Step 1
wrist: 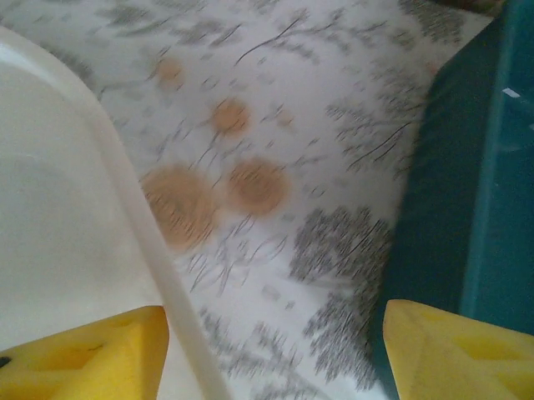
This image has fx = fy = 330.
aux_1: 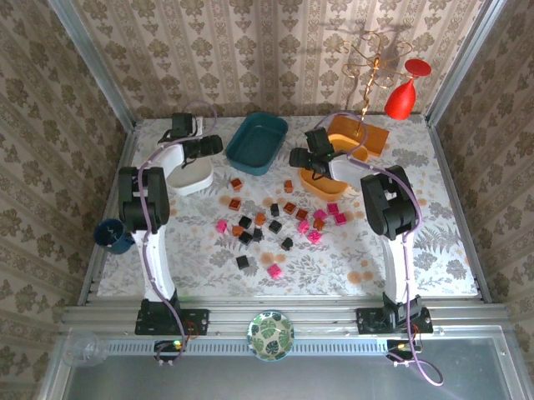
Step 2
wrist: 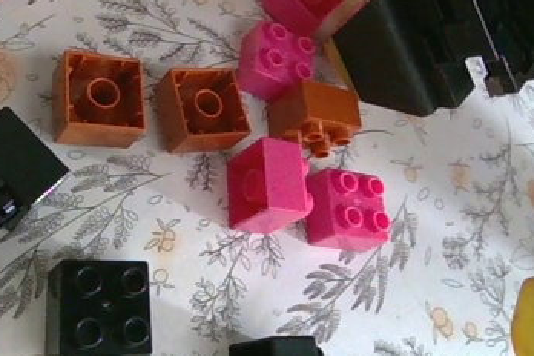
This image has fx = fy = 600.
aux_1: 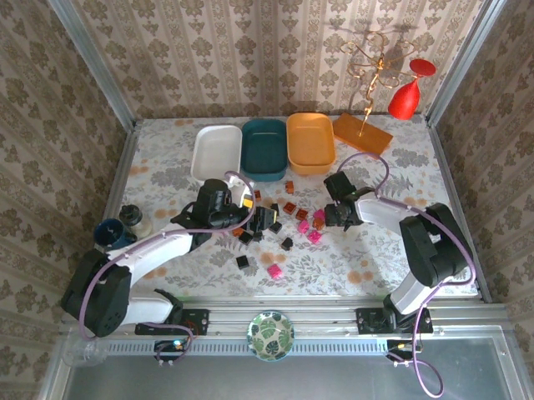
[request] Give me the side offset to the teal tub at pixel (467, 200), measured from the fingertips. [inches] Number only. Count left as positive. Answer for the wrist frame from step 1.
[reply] -3.0
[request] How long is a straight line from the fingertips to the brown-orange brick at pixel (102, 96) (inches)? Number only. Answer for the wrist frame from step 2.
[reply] 6.0
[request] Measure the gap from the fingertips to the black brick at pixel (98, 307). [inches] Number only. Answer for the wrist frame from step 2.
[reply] 4.5
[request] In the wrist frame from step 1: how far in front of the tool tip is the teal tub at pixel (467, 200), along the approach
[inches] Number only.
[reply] 1.8
